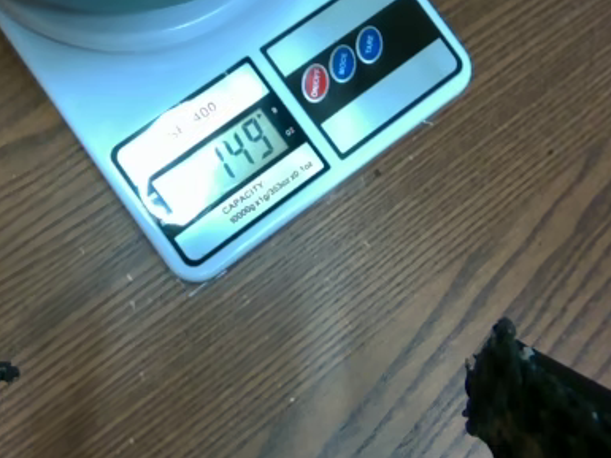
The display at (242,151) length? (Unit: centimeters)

about 5 centimeters

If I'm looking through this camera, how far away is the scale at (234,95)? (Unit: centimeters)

about 21 centimeters

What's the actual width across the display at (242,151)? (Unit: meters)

about 0.02 meters

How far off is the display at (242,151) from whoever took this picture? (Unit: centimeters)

about 20 centimeters

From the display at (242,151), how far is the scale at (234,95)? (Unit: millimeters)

about 23 millimeters

